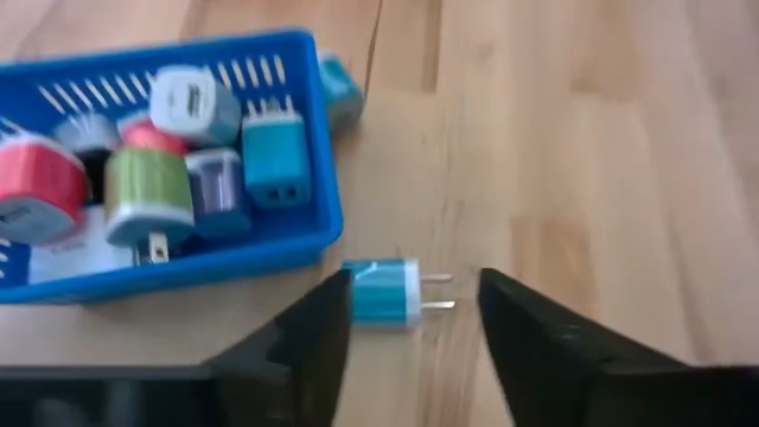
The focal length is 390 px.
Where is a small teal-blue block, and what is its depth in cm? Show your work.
Pixel: (275, 148)
Endpoints: (273, 120), (280, 206)
Size in the image = √((280 − 273)² + (206 − 120)²) = 86 px
True size ≈ 4.5 cm
Depth = focal length × true size ÷ size in the image = 390 × 4.5 ÷ 86 = 20.4 cm
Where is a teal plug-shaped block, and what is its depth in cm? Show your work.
Pixel: (344, 96)
Endpoints: (336, 56), (349, 127)
Size in the image = √((349 − 336)² + (127 − 56)²) = 72 px
True size ≈ 4.1 cm
Depth = focal length × true size ÷ size in the image = 390 × 4.1 ÷ 72 = 22.2 cm
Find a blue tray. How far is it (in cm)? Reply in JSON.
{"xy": [53, 88], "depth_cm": 18.1}
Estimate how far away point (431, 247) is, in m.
0.207
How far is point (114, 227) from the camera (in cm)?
15.5
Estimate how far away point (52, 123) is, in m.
0.192
